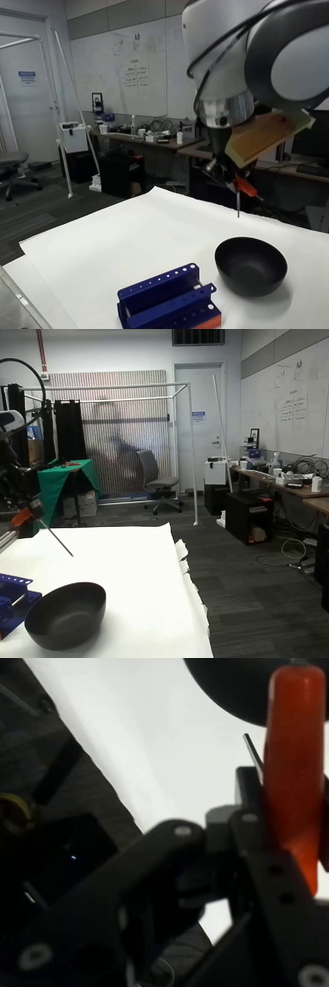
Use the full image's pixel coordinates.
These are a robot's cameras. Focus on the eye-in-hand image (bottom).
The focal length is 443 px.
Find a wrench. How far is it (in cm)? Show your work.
Pixel: (297, 726)
Endpoints: (265, 744), (323, 746)
Apparent size = sqrt((323 - 265)**2 + (746 - 744)**2) = 58 px
Actual size ~ 1.9 cm
Distance from the camera = focal length * actual size / apparent size = 443 * 1.9 / 58 = 14.5 cm
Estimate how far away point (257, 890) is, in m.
0.089
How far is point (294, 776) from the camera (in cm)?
14.3
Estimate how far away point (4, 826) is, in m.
1.798
